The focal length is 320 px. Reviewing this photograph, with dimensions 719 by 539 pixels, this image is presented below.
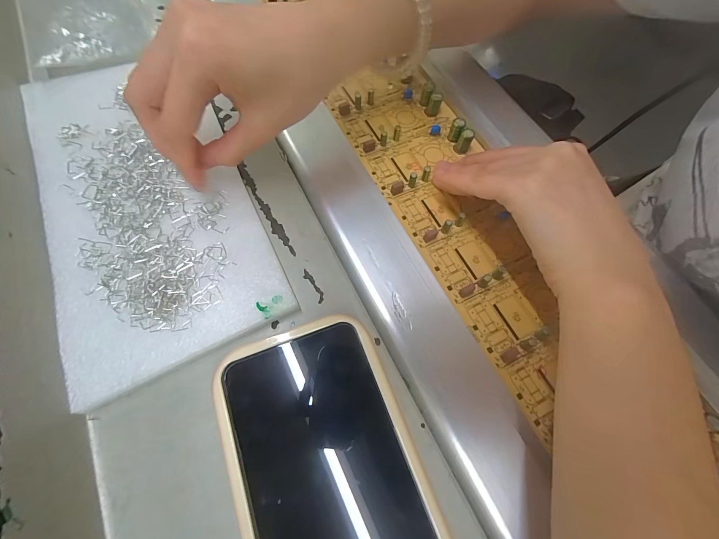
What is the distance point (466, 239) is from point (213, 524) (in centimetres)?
21.0

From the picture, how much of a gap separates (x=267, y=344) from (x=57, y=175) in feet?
0.573

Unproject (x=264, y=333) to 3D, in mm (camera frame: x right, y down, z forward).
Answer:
(-53, 36, 179)

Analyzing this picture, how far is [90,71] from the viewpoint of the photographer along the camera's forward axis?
0.783 ft

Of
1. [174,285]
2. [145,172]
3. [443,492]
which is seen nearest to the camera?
[443,492]

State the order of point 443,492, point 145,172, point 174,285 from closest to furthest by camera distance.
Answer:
point 443,492 < point 174,285 < point 145,172

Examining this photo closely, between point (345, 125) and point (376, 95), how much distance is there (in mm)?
43

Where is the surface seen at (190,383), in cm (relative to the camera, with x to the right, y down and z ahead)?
(-8.7, 5.9, 16.6)

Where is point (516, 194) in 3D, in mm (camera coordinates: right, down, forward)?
(80, -38, 163)

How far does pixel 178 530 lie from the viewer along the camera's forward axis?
143mm

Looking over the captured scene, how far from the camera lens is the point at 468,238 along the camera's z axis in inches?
8.72

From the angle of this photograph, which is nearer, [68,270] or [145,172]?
[68,270]

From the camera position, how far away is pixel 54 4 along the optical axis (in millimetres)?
274

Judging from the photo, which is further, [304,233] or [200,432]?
[304,233]

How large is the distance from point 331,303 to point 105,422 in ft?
0.409

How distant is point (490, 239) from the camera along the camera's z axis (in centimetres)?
22.2

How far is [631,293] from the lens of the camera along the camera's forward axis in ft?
0.449

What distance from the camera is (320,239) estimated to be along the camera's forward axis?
0.678 feet

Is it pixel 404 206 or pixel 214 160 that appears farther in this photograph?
pixel 404 206

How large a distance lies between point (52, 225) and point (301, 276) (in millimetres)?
146

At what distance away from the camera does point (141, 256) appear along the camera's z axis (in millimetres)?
181

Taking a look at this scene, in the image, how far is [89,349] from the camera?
15.9cm

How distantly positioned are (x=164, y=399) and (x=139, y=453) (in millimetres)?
25
